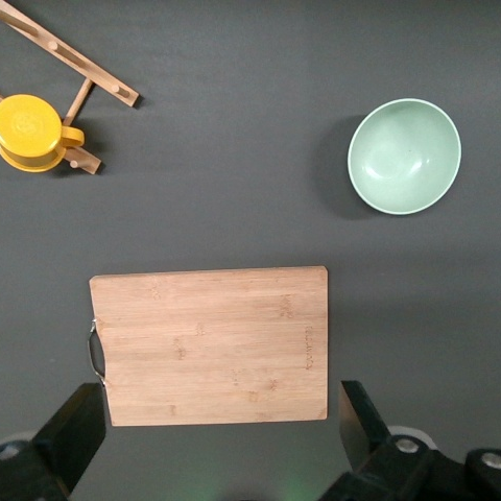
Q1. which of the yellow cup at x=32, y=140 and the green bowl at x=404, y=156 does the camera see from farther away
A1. The green bowl lies farther out.

